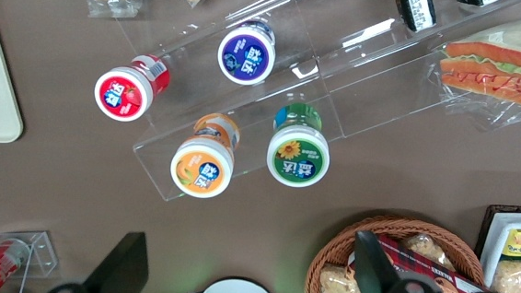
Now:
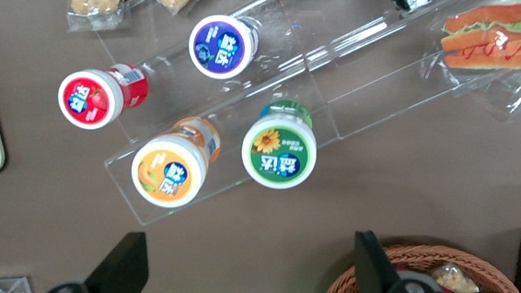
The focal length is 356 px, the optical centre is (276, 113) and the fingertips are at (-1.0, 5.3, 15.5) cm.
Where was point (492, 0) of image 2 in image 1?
[489, 36]
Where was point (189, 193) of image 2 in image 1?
[219, 188]
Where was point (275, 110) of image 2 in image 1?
[294, 118]
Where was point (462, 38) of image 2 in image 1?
[459, 63]
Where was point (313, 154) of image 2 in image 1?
[327, 161]
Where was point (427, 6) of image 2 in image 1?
[431, 29]
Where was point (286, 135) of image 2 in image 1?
[305, 146]
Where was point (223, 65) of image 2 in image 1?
[248, 73]
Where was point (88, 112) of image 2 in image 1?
[122, 107]
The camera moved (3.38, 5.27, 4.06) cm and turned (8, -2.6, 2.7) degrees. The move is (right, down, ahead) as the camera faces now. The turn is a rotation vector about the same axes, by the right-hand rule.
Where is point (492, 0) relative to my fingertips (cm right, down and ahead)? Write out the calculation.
Match in image 1: (489, 36)
Lens distortion: small
Corrected for the turn = (489, 36) rotated by (-8, 2.6, -2.7) degrees = (504, 75)
Parallax in y = 75 − 0 = 75 px
Pixels from centre = 75 − 113 = -38 px
Depth = (focal length × move down − pixels from centre × move ahead) / parallax = (356 × 5.27 − (-38) × 4.06) / 75 = (1876.12 − (-154.28)) / 75 = 2030.4 / 75 = 27.1 cm
Right of the camera ≈ 16.7 cm
Down from the camera ≈ -8.7 cm
From the fingertips = (right, down, depth) − fingertips = (16.7, -8.7, 27.1) − (-1.0, 5.3, 15.5) = (17.7, -14.0, 11.6) cm
Between the fingers? no
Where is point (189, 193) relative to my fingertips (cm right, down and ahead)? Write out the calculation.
Match in image 1: (219, 188)
Lens distortion: small
Corrected for the turn = (219, 188) rotated by (-8, 2.6, -2.7) degrees = (238, 244)
Parallax in y = 244 − 193 = 51 px
Pixels from centre = 244 − 113 = 131 px
Depth = (focal length × move down − pixels from centre × move ahead) / parallax = (356 × 5.27 − 131 × 4.06) / 51 = (1876.12 − 531.86) / 51 = 1344.26 / 51 = 26.4 cm
Right of the camera = (x − centre x) × depth / focal length = (189 − 276) × 26.4 / 356 = -6.5 cm
Down from the camera = (y − centre y) × depth / focal length = (193 − 113) × 26.4 / 356 = 5.9 cm
From the fingertips = (right, down, depth) − fingertips = (-6.5, 5.9, 26.4) − (-1.0, 5.3, 15.5) = (-5.5, 0.6, 10.9) cm
Between the fingers? no
